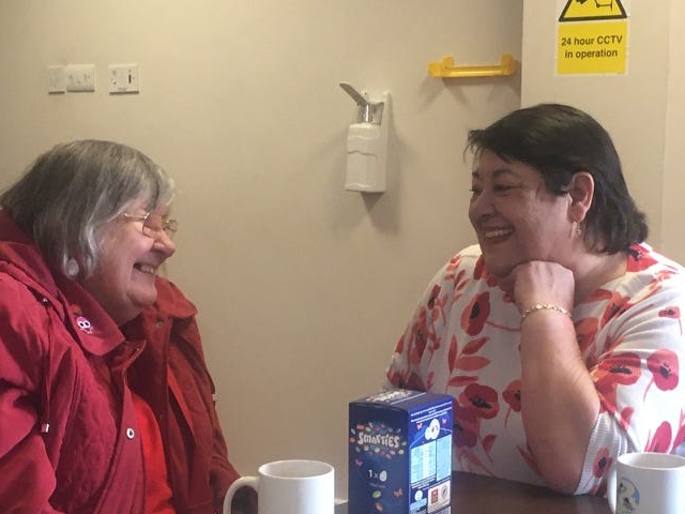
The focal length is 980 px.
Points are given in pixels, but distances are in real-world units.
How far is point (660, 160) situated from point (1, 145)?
2378mm

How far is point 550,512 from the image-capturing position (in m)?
1.27

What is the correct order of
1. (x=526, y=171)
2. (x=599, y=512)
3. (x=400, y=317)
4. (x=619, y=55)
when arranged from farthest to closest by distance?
(x=400, y=317)
(x=619, y=55)
(x=526, y=171)
(x=599, y=512)

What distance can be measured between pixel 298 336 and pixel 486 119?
927mm

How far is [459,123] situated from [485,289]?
46.6 inches

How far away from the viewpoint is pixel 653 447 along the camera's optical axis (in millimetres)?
1396

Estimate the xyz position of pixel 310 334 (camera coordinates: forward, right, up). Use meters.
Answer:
(3.12, -0.10, -0.25)

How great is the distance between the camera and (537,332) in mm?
1459

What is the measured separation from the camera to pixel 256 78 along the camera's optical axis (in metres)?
3.10

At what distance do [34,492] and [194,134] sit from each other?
201cm

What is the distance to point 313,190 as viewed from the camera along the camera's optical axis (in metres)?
3.06

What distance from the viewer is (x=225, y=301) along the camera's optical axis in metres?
3.26

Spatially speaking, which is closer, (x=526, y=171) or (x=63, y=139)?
(x=526, y=171)

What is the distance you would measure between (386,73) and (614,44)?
797 millimetres

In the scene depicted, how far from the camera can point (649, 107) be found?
2252mm

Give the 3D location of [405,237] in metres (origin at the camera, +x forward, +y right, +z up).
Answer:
(2.93, 0.19, 0.06)

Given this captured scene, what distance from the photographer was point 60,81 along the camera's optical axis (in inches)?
135

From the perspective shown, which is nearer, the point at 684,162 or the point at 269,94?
the point at 684,162

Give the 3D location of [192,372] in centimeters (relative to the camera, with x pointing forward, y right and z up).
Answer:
(184, -28, -22)

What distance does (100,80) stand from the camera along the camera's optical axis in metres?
3.36

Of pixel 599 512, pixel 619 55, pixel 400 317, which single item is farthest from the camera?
pixel 400 317

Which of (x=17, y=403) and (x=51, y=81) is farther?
(x=51, y=81)

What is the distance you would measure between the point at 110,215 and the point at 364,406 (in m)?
0.74
